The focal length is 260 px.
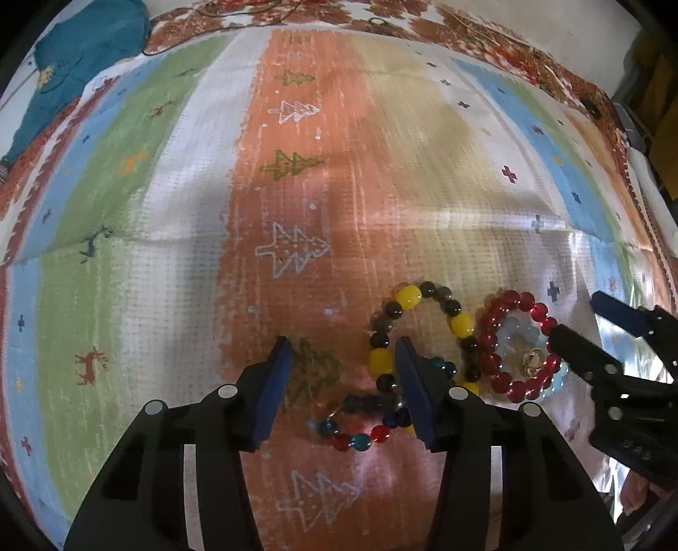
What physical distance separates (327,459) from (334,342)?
0.06 metres

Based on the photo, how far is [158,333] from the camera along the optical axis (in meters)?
0.11

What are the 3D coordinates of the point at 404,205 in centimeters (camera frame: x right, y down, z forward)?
(3.9, -4.7, 15.8)

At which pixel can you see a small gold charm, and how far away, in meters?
(532, 360), 0.132 meters

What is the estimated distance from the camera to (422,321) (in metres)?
0.14

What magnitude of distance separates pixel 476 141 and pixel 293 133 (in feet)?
0.55

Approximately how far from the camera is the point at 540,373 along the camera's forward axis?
12.0 centimetres

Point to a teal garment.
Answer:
[85, 55]

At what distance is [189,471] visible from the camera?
85mm

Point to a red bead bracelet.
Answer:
(516, 343)

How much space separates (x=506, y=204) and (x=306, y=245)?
0.16m

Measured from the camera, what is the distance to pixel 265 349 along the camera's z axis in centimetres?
11.9

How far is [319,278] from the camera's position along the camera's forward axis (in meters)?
0.14

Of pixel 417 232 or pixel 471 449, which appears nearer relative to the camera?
pixel 471 449

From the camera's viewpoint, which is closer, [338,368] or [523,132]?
[338,368]

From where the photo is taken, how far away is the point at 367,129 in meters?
0.18

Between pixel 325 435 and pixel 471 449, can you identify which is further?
pixel 325 435

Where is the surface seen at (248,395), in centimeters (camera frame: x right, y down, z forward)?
(-3.1, 3.8, 7.6)

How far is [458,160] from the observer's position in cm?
18.2

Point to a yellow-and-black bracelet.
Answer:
(424,330)

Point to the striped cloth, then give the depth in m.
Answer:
(296, 169), 0.159 m

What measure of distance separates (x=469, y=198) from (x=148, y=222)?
220 millimetres
